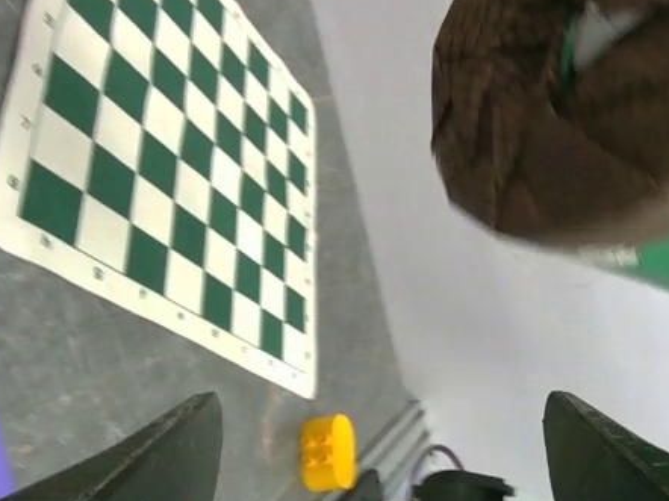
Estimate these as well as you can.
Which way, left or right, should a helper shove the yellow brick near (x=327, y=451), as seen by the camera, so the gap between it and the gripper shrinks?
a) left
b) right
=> b)
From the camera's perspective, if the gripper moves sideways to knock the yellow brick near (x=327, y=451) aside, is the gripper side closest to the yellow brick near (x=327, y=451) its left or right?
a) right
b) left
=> b)
